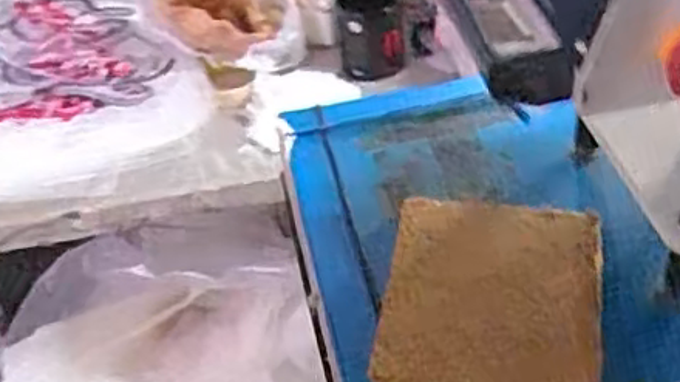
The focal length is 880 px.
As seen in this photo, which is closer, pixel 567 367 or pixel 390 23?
pixel 567 367

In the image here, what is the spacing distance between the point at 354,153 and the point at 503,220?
0.148 meters

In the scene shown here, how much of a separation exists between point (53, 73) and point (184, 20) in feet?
0.631

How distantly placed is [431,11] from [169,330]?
22.26 inches

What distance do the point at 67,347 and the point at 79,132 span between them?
0.279 m

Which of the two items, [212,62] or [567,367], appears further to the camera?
[212,62]

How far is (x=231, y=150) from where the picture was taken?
1.022m

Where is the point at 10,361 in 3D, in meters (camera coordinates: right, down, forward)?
(-0.416, 0.215, 1.112)

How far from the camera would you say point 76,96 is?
1133mm

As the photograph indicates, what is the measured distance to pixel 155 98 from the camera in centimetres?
111.7

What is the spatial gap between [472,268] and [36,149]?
668 mm

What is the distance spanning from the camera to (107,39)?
1210mm

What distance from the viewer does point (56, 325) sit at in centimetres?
110.8

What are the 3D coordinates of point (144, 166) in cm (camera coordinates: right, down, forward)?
(-22.4, -2.8, 101.6)

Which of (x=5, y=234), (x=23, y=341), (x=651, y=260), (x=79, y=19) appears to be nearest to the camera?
(x=651, y=260)

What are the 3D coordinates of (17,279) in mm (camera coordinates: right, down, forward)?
(-414, 113, 1135)

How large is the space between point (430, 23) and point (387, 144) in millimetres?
501

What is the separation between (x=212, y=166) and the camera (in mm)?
1005

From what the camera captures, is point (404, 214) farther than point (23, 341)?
No

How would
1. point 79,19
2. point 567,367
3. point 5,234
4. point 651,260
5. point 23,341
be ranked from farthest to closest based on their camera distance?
point 79,19 > point 23,341 > point 5,234 > point 651,260 > point 567,367

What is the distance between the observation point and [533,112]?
72.0 cm

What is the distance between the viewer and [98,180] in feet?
3.309

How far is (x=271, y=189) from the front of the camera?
3.183ft
